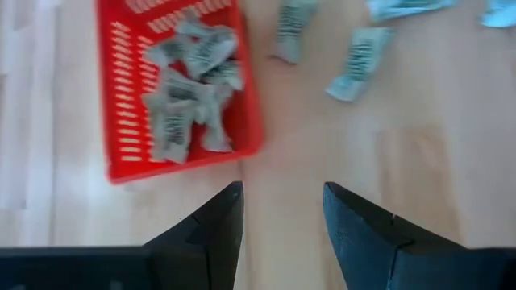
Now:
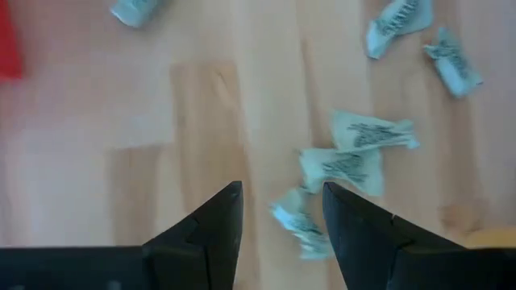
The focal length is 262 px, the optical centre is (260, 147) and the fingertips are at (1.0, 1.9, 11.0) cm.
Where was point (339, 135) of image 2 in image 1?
out of view
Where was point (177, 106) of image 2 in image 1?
[382, 166]
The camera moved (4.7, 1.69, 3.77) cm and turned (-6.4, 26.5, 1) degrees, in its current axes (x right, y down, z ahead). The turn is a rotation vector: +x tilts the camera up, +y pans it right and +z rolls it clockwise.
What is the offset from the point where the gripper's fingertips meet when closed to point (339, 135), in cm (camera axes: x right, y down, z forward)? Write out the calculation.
Match in image 1: out of view, so can't triangulate
Depth ≈ 17.7 cm
Right of the camera = (x − centre x) × depth / focal length = (339 − 260) × 17.7 / 262 = 5.3 cm
Down from the camera = (y − centre y) × depth / focal length = (135 − 147) × 17.7 / 262 = -0.8 cm
Offset = (right, down, depth) − fingertips = (5.3, -0.8, 17.7) − (1.0, 1.9, 11.0) = (4.3, -2.7, 6.7) cm
Between the fingers? no
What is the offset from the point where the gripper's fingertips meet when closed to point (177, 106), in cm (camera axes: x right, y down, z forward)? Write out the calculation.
Match in image 1: (382, 166)
Lens distortion: small
Corrected for the turn = (382, 166) rotated by (6.4, -26.5, -1) degrees = (253, 135)
Parallax in x = 253 − 177 = 76 px
Pixels from centre = 253 − 260 = -7 px
Depth = (focal length × move right − pixels from centre × move ahead) / parallax = (262 × 4.7 − (-7) × 3.77) / 76 = (1231.4 − (-26.39)) / 76 = 1257.79 / 76 = 16.5 cm
Right of the camera = (x − centre x) × depth / focal length = (177 − 260) × 16.5 / 262 = -5.2 cm
Down from the camera = (y − centre y) × depth / focal length = (106 − 147) × 16.5 / 262 = -2.6 cm
Offset = (right, down, depth) − fingertips = (-5.2, -2.6, 16.5) − (1.0, 1.9, 11.0) = (-6.2, -4.5, 5.5) cm
Between the fingers? no
